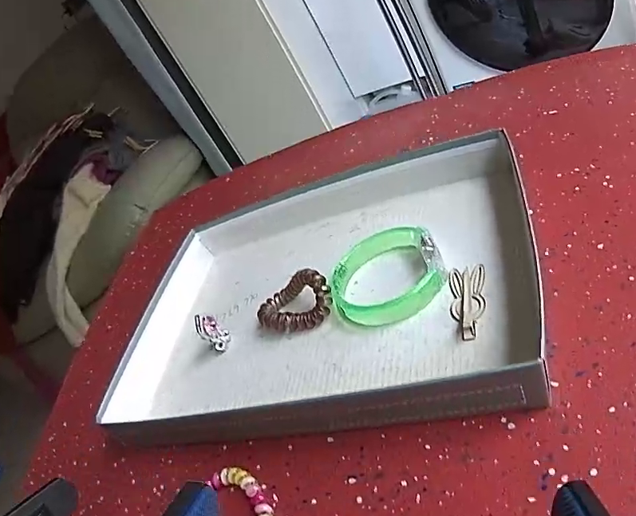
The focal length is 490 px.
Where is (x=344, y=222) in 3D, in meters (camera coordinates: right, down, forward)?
(0.021, -0.029, 0.394)

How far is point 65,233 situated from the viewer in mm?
1131

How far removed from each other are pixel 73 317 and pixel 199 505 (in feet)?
3.980

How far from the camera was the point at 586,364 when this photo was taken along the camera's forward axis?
204 mm

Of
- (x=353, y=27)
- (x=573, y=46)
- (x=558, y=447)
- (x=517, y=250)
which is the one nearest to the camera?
(x=558, y=447)

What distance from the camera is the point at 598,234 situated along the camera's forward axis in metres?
0.260

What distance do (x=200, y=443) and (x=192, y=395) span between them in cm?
4.3

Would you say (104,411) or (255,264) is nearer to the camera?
(104,411)

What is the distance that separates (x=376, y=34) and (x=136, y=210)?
0.806m

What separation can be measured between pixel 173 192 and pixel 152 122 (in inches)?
15.69

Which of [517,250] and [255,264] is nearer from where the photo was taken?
[517,250]

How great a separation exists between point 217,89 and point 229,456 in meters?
1.060

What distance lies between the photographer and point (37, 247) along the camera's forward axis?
1158 mm

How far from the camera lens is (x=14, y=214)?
1.147m

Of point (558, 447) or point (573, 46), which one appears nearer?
point (558, 447)

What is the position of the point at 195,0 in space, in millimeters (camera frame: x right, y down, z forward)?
(-293, -606, 1005)

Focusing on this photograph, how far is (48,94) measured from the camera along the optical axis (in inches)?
61.55

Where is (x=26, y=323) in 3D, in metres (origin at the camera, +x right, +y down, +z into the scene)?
(-0.821, 0.138, 1.198)

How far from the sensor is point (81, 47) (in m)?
1.490

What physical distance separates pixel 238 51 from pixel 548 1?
0.783m

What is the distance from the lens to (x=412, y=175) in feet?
1.212

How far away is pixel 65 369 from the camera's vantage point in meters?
1.302

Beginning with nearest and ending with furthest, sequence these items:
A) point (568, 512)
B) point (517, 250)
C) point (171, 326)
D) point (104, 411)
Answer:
point (568, 512) < point (517, 250) < point (104, 411) < point (171, 326)
